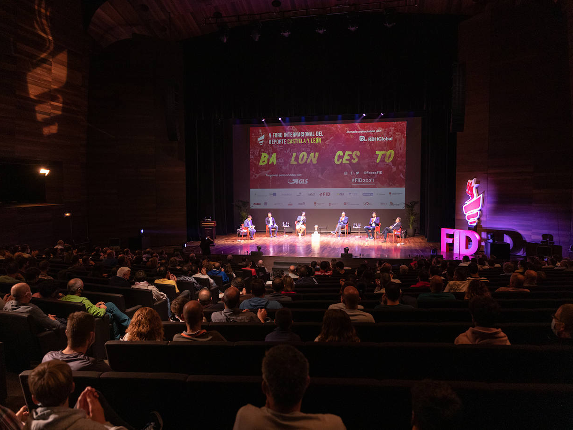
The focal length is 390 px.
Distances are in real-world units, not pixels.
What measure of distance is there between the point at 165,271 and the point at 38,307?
2474mm

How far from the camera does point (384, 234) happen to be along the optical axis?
1414cm

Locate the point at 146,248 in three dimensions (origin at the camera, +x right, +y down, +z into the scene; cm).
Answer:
(-477, 112, 1322)

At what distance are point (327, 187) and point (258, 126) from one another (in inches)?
147

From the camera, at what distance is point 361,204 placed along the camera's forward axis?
51.2 ft

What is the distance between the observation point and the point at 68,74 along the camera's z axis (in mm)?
12015

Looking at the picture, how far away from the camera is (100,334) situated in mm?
3768

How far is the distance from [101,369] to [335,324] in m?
1.43

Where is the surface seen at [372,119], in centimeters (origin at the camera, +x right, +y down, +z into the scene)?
(328, -364, 1506)

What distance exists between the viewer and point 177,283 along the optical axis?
5.87m

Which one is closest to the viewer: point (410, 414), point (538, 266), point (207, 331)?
point (410, 414)

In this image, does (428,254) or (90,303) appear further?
(428,254)

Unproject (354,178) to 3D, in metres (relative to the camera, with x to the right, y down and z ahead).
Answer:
(2.65, -1.42, 15.42)

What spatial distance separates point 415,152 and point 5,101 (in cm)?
1310

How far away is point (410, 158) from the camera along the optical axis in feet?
49.1

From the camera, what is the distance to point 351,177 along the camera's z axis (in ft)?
50.7

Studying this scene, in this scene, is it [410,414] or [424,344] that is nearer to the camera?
[410,414]

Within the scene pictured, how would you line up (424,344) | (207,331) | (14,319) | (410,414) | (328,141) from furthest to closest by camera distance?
(328,141) > (14,319) > (207,331) > (424,344) > (410,414)

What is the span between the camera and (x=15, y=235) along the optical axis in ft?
34.2

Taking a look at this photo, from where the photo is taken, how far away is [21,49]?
402 inches

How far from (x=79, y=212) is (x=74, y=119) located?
121 inches

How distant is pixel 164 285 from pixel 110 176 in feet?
31.1

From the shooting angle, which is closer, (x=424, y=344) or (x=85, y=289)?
(x=424, y=344)
